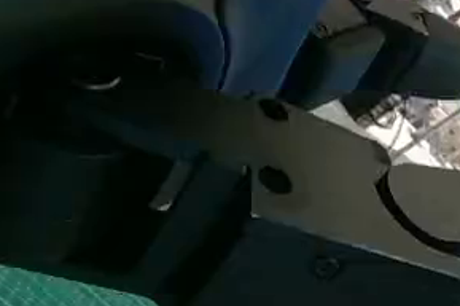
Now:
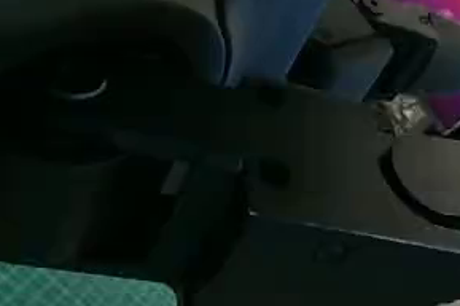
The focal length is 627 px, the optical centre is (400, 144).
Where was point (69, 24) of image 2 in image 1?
on the gripper
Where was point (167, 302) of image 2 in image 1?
hidden
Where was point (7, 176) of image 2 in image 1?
on the gripper
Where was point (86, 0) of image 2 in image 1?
on the gripper
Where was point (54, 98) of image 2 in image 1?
on the gripper
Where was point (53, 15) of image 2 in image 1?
on the gripper
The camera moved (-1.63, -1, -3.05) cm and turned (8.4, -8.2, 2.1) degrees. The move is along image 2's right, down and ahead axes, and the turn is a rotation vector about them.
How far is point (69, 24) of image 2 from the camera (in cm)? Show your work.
In image 1: it moves with the camera, so can't triangulate
Depth: about 5.7 cm
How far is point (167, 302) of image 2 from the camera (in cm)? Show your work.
In image 1: hidden, so can't triangulate
Depth: about 46.1 cm
